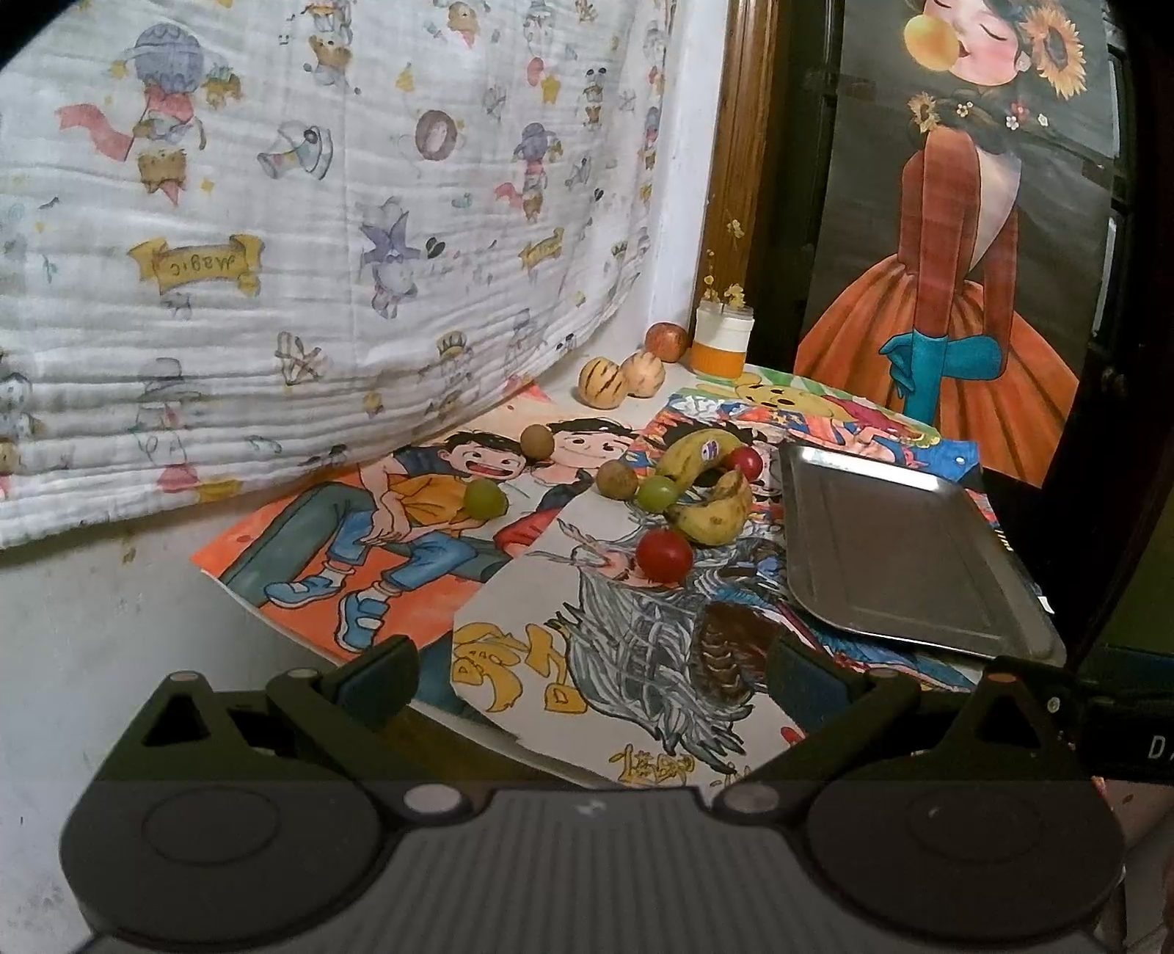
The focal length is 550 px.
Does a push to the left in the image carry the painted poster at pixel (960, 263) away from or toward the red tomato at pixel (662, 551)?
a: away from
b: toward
b
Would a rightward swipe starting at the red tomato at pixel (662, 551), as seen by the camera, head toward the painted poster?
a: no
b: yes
b
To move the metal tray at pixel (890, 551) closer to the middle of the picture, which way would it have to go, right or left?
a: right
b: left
b
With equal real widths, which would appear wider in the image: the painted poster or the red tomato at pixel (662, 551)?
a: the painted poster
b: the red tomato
b
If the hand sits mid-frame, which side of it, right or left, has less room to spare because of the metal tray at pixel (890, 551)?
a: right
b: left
a
